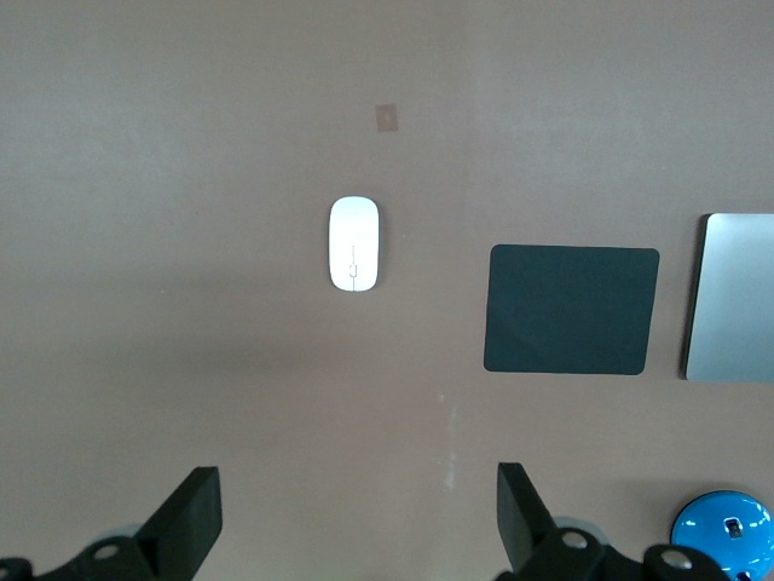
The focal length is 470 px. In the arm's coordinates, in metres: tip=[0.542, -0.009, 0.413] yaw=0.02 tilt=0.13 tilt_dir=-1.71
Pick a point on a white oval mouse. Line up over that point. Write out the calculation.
White oval mouse: at (353, 241)
Going straight down, the gripper lands at: (388, 273)
Offset right in the image ≈ -0.040 m
Offset up in the image ≈ 0.041 m
Image right, in the arm's axes = (cos(yaw), sin(yaw)) = (cos(0.02), sin(0.02)) = (1.000, 0.020)
Image up, in the arm's axes = (-sin(yaw), cos(yaw)) = (-0.020, 1.000)
Move = offset right * image right + offset up * image up = -0.040 * (1.000, 0.020) + 0.041 * (-0.020, 1.000) = (-0.041, 0.040) m
Target = tip + move = (0.542, -0.009) + (-0.041, 0.040) = (0.501, 0.031) m
Distance to move = sqrt((-0.041)^2 + 0.040^2) = 0.057 m
Already lined up (within 0.02 m)? 0.057 >= 0.02, so no
